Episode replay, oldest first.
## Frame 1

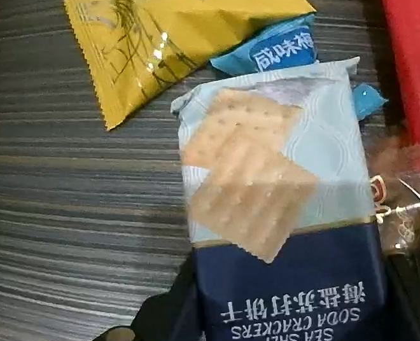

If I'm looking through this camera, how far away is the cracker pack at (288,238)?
100 mm
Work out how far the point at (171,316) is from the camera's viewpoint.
89 mm
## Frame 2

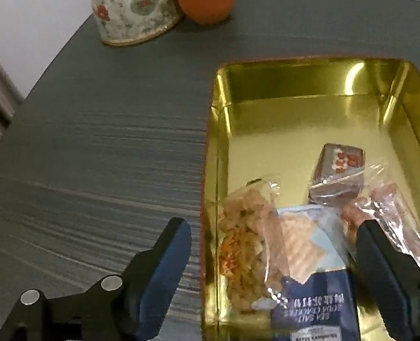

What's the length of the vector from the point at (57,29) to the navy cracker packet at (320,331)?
716 mm
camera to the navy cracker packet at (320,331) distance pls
148 mm
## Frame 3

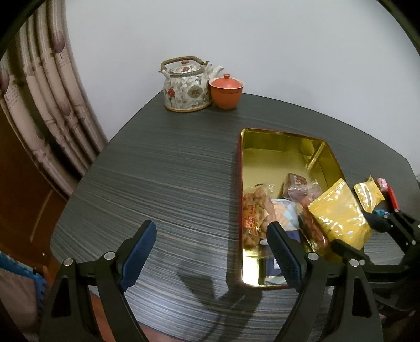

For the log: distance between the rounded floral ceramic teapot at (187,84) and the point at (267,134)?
217 mm
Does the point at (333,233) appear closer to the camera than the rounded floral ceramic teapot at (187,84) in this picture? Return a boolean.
True
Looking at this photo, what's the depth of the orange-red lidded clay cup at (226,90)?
330 mm
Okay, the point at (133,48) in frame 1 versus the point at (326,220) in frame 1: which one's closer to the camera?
The point at (326,220) in frame 1
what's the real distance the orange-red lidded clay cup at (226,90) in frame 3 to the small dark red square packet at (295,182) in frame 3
250 mm
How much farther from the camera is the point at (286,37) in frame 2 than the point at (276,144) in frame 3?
44 mm
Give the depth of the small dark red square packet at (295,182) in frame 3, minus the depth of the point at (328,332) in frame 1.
120 mm
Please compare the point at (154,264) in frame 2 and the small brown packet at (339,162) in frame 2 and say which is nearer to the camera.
The point at (154,264) in frame 2
